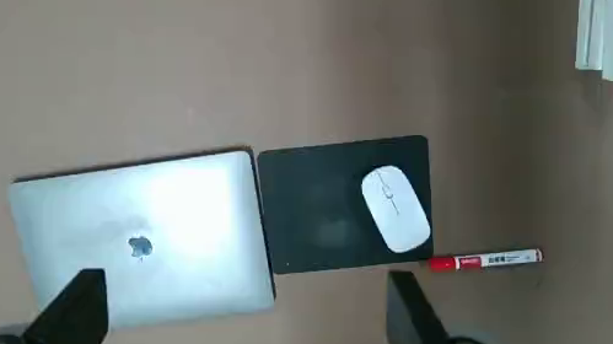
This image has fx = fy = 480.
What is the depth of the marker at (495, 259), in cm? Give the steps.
Physical span ≈ 14.2 cm
Edge pixels: (429, 265), (542, 255)
Span in pixels = √((542 − 429)² + (265 − 255)²) = 113 px
Distance from the camera = focal length × physical span / span in pixels = 480 × 14.2 / 113 = 60.3 cm
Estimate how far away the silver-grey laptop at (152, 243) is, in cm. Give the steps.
Physical span ≈ 30.1 cm
Edge pixels: (27, 261), (262, 228)
Span in pixels = √((262 − 27)² + (261 − 228)²) = 237 px
Distance from the camera = focal length × physical span / span in pixels = 480 × 30.1 / 237 = 61.0 cm
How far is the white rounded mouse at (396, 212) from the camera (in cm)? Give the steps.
Physical span ≈ 10.9 cm
Edge pixels: (376, 170), (414, 247)
Span in pixels = √((414 − 376)² + (247 − 170)²) = 86 px
Distance from the camera = focal length × physical span / span in pixels = 480 × 10.9 / 86 = 60.8 cm
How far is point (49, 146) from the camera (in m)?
0.581
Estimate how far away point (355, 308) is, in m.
0.617
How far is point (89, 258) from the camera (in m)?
0.596
